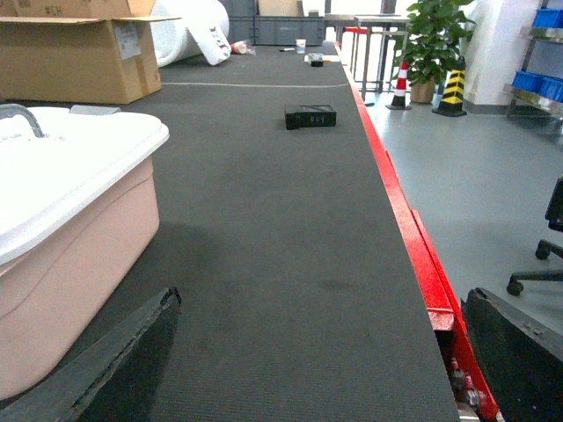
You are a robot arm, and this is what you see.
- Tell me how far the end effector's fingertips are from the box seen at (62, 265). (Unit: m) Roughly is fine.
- About 0.28 m.
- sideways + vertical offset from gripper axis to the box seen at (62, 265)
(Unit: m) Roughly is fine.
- Left by 0.20 m, down by 0.11 m.
